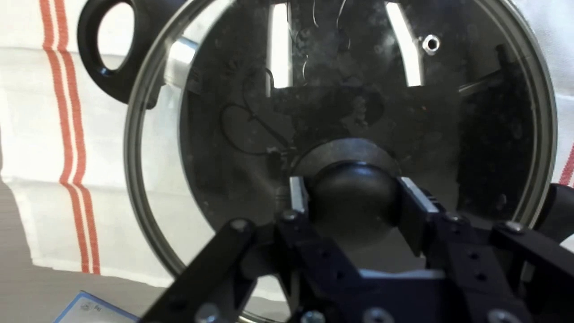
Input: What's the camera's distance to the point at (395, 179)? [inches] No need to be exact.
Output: 6 inches
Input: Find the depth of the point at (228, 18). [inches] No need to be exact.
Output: 7 inches
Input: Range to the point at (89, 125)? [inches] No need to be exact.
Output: 14 inches
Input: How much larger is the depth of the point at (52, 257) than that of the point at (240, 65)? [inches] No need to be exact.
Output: 9 inches
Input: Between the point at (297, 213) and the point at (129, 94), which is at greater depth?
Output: the point at (129, 94)
